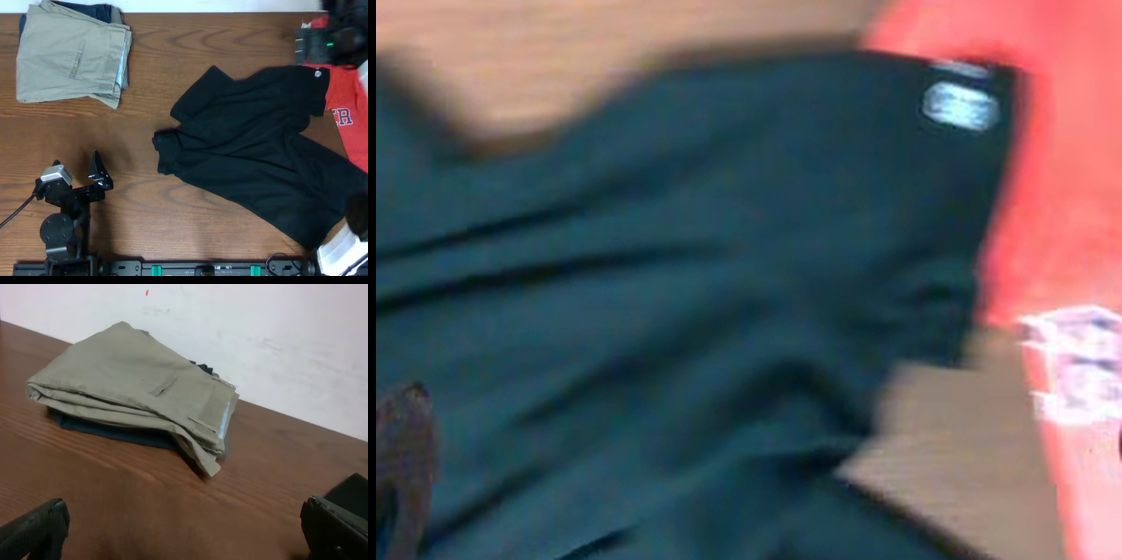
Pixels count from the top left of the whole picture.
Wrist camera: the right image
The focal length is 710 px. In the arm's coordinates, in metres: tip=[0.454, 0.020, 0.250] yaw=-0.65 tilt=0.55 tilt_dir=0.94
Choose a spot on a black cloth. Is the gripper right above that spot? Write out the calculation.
Black cloth: at (629, 289)
Going straight down, the gripper lands at: (780, 310)
Gap right in the picture ≈ -0.076 m
Gap up in the picture ≈ 0.010 m
Picture right, in the arm's axes = (cos(yaw), sin(yaw)) = (cos(-0.65), sin(-0.65)) = (0.796, -0.605)
Picture up, in the arm's axes = (-sin(yaw), cos(yaw)) = (0.605, 0.796)
Move = gap right · picture right + gap up · picture up = -0.076 · (0.796, -0.605) + 0.010 · (0.605, 0.796) = (-0.054, 0.054) m
Target = tip + move = (0.454, 0.020) + (-0.054, 0.054) = (0.400, 0.074) m
Length of the move = √((-0.054)² + 0.054²) = 0.076 m
Lined up (within 0.02 m)? 0.076 ≥ 0.02, so no
